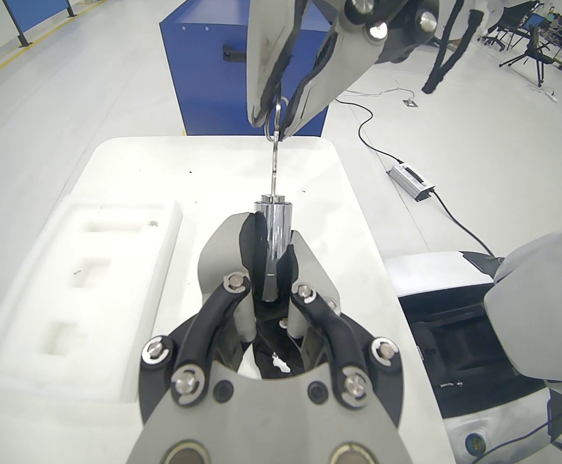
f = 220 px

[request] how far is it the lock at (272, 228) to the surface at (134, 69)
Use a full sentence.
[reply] The direct distance between the lock at (272, 228) and the surface at (134, 69) works out to 116.4 inches.
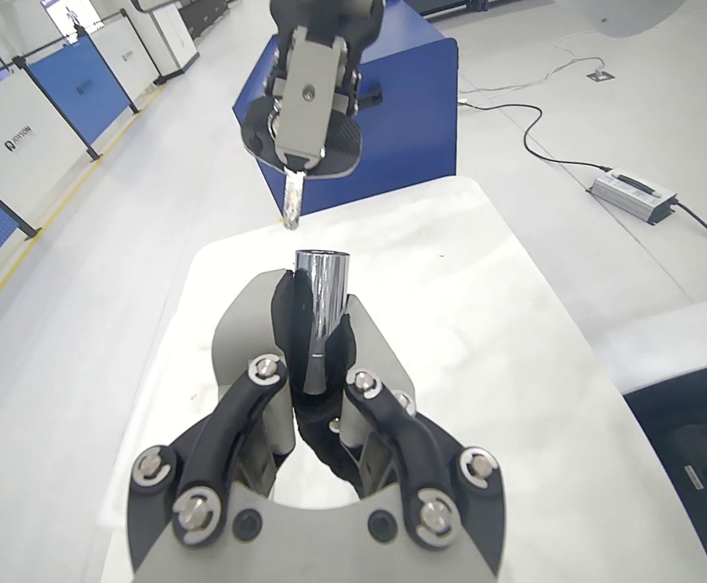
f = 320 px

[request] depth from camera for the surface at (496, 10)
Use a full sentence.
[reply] From the viewpoint of this photo, the surface at (496, 10) is 131.0 inches away.
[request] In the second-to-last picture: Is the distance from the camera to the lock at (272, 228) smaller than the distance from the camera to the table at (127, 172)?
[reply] yes
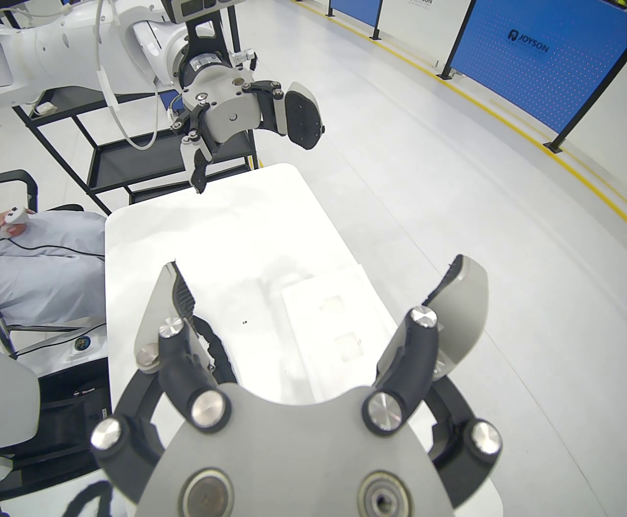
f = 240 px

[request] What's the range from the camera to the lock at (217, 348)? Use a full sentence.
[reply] The lock at (217, 348) is at a depth of 18.2 inches.
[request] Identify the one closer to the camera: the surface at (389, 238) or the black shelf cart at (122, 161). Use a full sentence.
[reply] Depth-wise, of the surface at (389, 238) and the black shelf cart at (122, 161), the nearer is the black shelf cart at (122, 161).
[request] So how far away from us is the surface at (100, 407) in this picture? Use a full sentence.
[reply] The camera depth at the surface at (100, 407) is 26.6 inches.
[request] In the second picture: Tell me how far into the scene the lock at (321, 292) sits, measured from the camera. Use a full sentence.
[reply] From the lens, the lock at (321, 292) is about 4.4 inches away.
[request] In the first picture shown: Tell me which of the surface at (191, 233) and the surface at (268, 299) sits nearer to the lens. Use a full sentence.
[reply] When the surface at (191, 233) and the surface at (268, 299) are compared by distance to the camera, the closer is the surface at (268, 299).
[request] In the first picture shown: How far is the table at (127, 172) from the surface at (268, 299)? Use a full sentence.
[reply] The straight-line distance between the table at (127, 172) and the surface at (268, 299) is 20.5 inches.
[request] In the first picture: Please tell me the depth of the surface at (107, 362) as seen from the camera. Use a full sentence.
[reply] The camera's distance to the surface at (107, 362) comes out to 9.4 inches.
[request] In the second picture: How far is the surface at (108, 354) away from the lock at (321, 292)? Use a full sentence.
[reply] The real-world distance between the surface at (108, 354) and the lock at (321, 292) is approximately 68.9 inches.
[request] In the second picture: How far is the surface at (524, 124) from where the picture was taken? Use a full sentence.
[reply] The camera sees the surface at (524, 124) at a depth of 73.2 inches.
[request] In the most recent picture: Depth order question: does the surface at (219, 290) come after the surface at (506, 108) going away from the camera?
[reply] no
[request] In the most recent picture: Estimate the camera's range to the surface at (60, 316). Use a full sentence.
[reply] The surface at (60, 316) has a depth from the camera of 25.6 inches.
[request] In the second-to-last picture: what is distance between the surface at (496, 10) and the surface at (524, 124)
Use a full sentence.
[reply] The surface at (496, 10) and the surface at (524, 124) are 99.2 inches apart.
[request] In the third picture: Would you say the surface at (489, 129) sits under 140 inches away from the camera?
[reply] yes
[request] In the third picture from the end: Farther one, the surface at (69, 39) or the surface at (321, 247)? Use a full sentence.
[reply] Seen from the camera, of the surface at (69, 39) and the surface at (321, 247) the further one is the surface at (69, 39).
